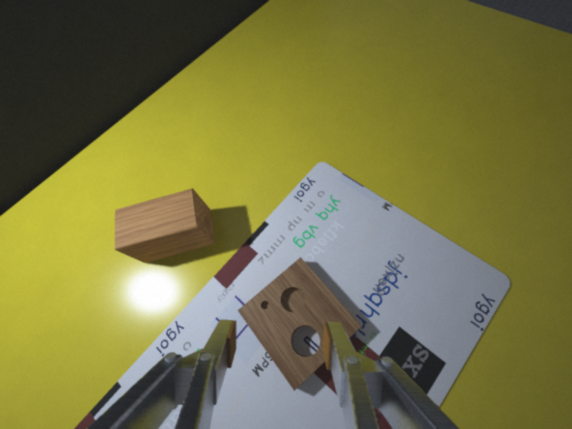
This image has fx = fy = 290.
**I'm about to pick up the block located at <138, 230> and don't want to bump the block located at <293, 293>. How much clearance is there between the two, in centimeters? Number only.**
10.4

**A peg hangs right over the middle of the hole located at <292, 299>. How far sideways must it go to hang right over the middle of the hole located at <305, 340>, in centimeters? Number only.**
4.9

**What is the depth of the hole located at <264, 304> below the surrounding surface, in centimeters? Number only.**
0.7

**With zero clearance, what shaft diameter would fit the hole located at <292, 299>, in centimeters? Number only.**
3.1

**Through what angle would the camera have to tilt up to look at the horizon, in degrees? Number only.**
65

